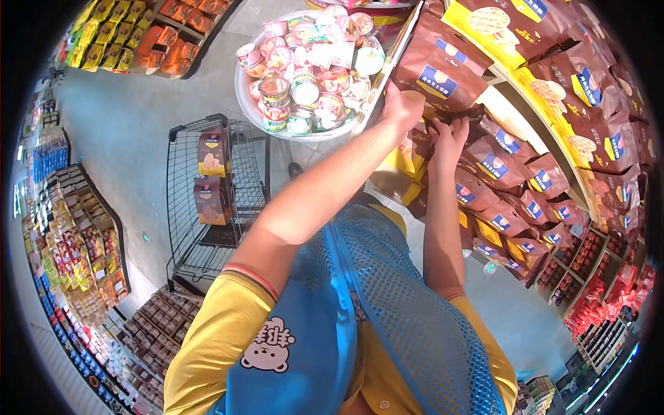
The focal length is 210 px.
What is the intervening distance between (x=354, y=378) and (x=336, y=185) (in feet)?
0.751

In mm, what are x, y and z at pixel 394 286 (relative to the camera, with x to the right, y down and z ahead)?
(69, 85, 243)

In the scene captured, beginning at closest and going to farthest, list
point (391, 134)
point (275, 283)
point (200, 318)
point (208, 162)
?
point (200, 318)
point (275, 283)
point (391, 134)
point (208, 162)

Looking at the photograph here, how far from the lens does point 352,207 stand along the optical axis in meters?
0.525

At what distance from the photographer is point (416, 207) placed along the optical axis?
59.0 centimetres

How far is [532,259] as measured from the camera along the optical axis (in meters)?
0.564

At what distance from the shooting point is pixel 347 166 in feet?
0.917

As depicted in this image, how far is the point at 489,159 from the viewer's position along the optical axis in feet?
1.247

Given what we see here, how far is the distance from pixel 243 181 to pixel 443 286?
97.3 cm

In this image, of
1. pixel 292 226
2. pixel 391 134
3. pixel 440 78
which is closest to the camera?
pixel 292 226

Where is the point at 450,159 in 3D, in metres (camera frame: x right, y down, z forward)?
(0.206, -0.102, 0.340)

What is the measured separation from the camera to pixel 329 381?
0.147m

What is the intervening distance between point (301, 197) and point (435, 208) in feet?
0.840

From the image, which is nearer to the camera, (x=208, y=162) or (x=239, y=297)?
(x=239, y=297)

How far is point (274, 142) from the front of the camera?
1.481 m

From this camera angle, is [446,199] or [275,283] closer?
[275,283]

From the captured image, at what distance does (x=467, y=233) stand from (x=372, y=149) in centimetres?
38.9

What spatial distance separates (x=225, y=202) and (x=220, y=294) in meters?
0.891

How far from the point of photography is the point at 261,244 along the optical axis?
0.773 ft

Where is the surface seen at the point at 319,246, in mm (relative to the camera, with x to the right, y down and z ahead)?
(-27, 46, 321)

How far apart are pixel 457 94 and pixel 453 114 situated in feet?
0.599

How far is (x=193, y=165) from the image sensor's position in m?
0.903
